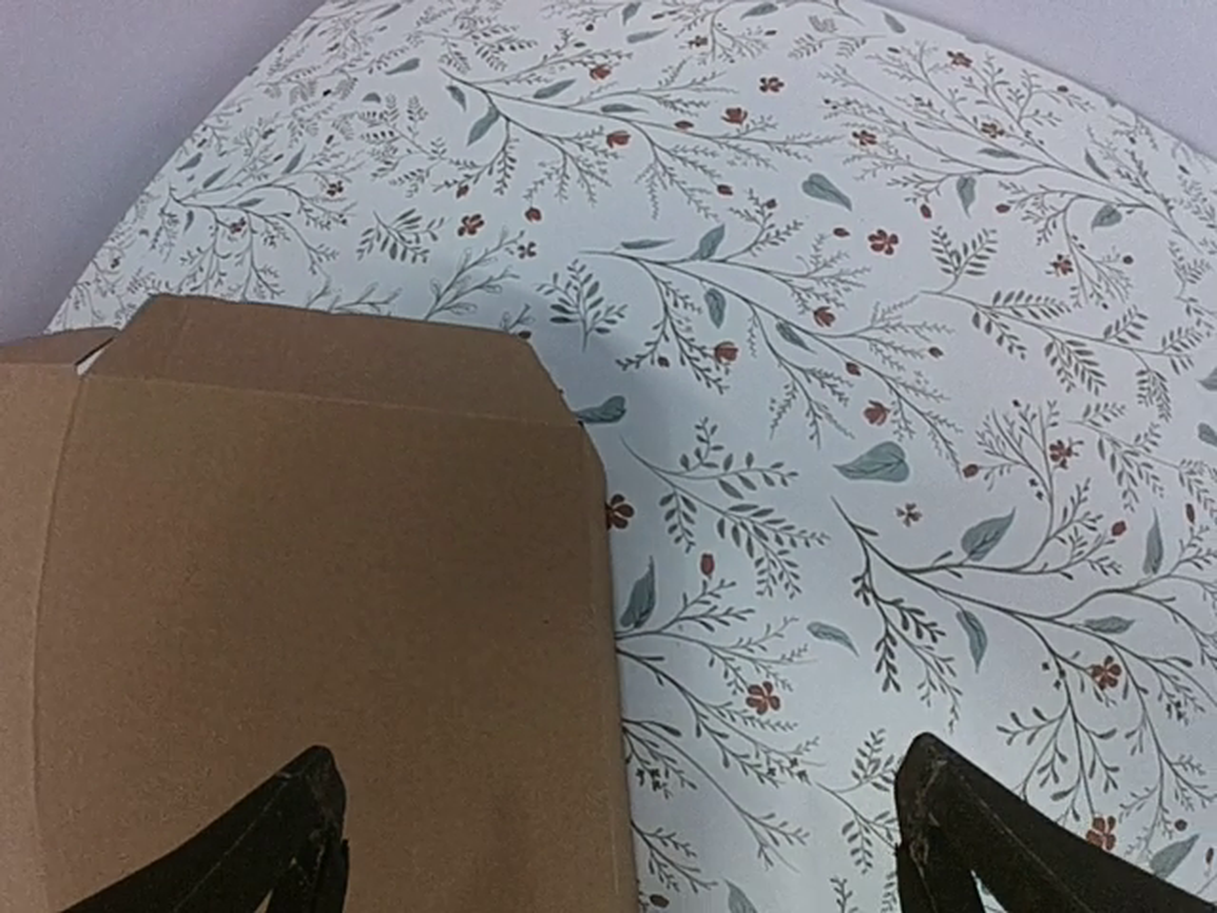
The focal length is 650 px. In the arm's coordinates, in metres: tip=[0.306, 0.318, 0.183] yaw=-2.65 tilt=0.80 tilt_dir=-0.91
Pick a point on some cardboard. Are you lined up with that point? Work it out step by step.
Cardboard: pixel (293, 531)
Where the gripper would land if lowered vertically: (691, 722)
Error right in the picture ≈ -0.107 m
Error up in the picture ≈ 0.059 m
Picture right, in the arm's axes = (cos(yaw), sin(yaw)) = (cos(-2.65), sin(-2.65)) = (-0.882, -0.472)
Picture up, in the arm's axes = (-sin(yaw), cos(yaw)) = (0.472, -0.882)
Move = error right · picture right + error up · picture up = -0.107 · (-0.882, -0.472) + 0.059 · (0.472, -0.882) = (0.122, -0.002) m
Target = tip + move = (0.306, 0.318) + (0.122, -0.002) = (0.428, 0.316) m
Length of the move = √(0.122² + (-0.002)²) = 0.122 m
Lined up (within 0.02 m)? 0.122 ≥ 0.02, so no
